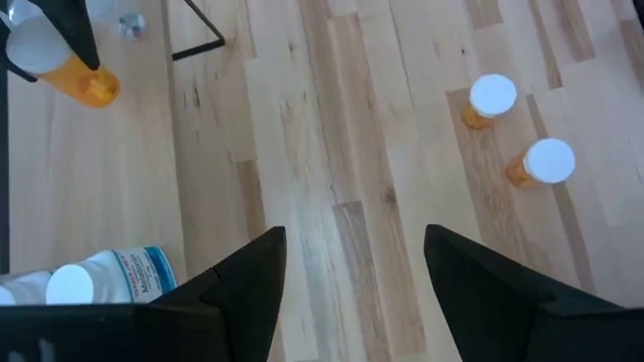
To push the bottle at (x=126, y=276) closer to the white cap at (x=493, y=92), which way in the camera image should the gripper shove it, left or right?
right
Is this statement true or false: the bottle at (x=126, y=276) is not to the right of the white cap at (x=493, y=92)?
true
